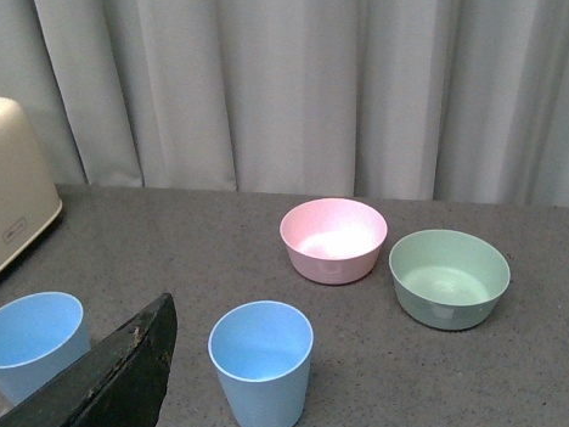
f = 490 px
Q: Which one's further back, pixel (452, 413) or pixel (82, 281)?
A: pixel (82, 281)
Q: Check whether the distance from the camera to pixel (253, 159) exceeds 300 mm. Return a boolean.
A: true
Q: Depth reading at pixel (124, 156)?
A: 717 mm
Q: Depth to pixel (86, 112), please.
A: 665 mm
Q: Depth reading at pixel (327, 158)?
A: 663 mm
